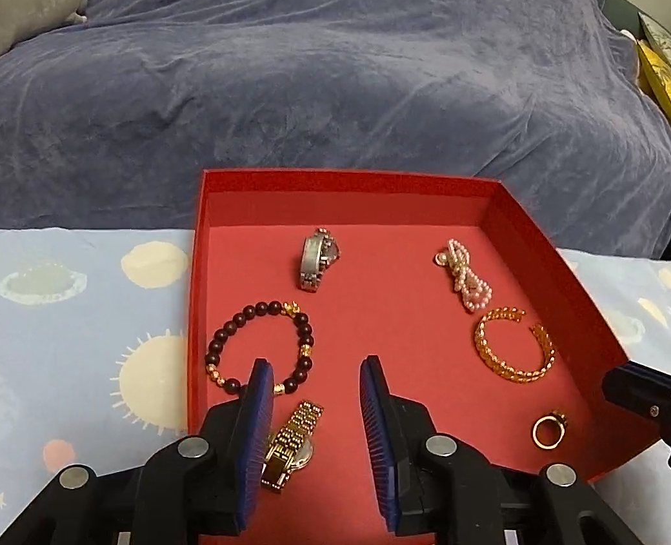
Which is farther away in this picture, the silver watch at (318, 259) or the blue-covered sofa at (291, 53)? My answer is the blue-covered sofa.
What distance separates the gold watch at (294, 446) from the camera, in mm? I'd say 175 millimetres.
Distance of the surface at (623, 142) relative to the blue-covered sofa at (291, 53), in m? Straight line: 0.831 metres.
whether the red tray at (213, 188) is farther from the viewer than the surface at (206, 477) yes
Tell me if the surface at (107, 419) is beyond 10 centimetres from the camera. yes
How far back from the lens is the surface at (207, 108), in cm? The camera is 63.1 centimetres from the surface at (207, 108).
